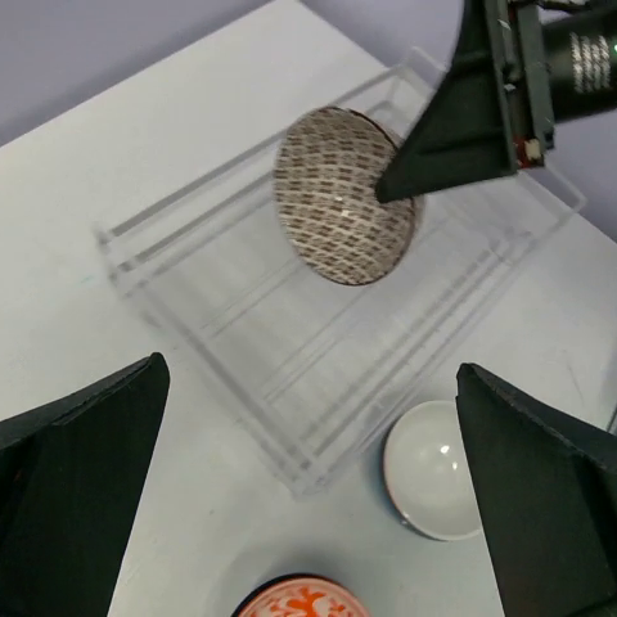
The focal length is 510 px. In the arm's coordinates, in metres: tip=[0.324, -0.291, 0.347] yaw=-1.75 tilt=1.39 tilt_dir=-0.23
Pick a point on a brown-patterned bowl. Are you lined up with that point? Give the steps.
Brown-patterned bowl: at (351, 237)
Where the gripper would land if it went straight down: (231, 510)
Error right in the picture ≈ 0.042 m
Error up in the picture ≈ 0.132 m
Picture right, in the arm's axes = (cos(yaw), sin(yaw)) = (cos(-1.75), sin(-1.75)) = (-0.178, -0.984)
Picture up, in the arm's axes = (-sin(yaw), cos(yaw)) = (0.984, -0.178)
Move = error right * picture right + error up * picture up = 0.042 * (-0.178, -0.984) + 0.132 * (0.984, -0.178) = (0.122, -0.065) m
New position = tip + move = (0.324, -0.291) + (0.122, -0.065) = (0.446, -0.356) m
Distance to move = sqrt(0.122^2 + (-0.065)^2) = 0.138 m
Lined up (within 0.02 m)? 0.138 >= 0.02, so no
